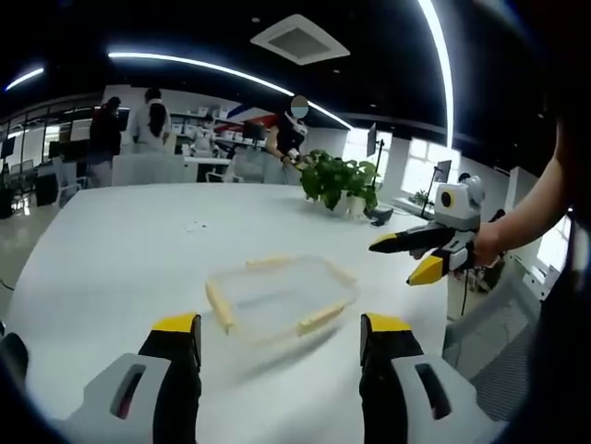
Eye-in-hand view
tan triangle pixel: Not visible.
green potted plant (x, y): <339, 180>
yellow latch (x, y): <220, 306>
